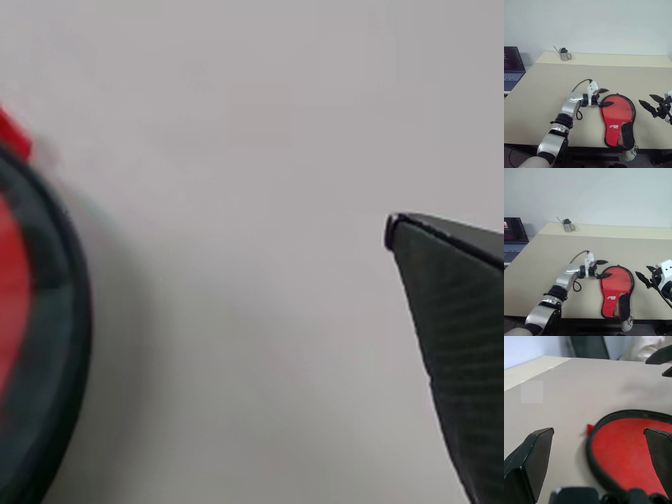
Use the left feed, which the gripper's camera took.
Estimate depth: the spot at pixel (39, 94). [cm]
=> About 27.1 centimeters
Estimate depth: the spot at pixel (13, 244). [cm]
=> About 20.7 centimeters
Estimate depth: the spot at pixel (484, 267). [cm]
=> About 8.8 centimeters
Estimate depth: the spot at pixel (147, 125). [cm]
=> About 26.8 centimeters
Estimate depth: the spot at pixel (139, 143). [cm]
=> About 26.2 centimeters
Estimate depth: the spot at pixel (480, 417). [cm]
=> About 8.9 centimeters
